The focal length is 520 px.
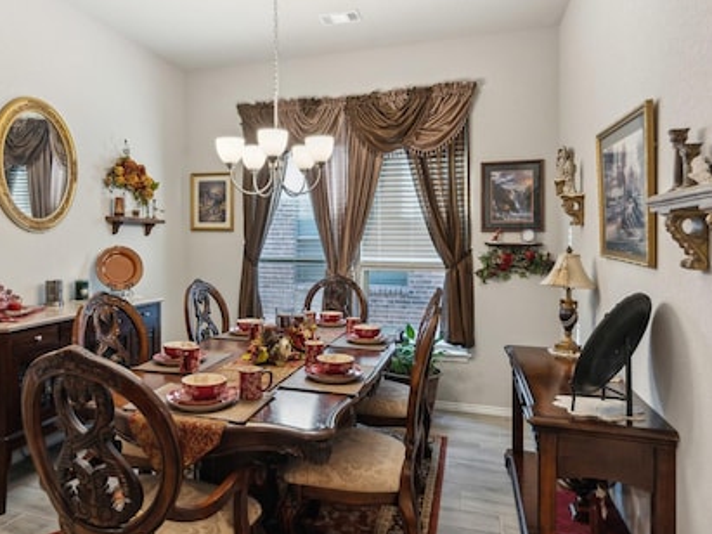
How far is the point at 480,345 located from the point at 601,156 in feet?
6.69

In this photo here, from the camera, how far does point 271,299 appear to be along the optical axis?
4965 millimetres

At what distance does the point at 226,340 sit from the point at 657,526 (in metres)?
2.17

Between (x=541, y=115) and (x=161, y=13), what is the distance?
10.00 feet

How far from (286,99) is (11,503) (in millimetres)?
3693

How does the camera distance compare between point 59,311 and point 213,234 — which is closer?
point 59,311

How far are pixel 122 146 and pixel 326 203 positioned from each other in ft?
5.91

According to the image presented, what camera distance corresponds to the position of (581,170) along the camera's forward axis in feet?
11.4

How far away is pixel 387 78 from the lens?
453 centimetres

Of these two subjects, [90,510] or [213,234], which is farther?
[213,234]

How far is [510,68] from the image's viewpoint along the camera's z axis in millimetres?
4318

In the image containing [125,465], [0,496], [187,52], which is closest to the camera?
[125,465]

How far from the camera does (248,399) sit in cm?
200

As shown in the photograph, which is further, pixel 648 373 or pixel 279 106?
pixel 279 106

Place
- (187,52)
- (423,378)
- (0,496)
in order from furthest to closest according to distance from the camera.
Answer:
1. (187,52)
2. (0,496)
3. (423,378)

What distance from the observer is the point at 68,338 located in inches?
117

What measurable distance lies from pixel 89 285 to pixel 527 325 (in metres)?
3.43

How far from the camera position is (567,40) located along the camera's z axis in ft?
12.9

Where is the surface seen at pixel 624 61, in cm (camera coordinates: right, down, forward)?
(120, -94, 250)

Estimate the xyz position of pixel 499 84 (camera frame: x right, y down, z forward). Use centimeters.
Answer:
(114, -149, 434)

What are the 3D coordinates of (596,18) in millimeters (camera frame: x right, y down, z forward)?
(1321, -1390, 3030)

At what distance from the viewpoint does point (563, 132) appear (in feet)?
13.4

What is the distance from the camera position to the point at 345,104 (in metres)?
4.54
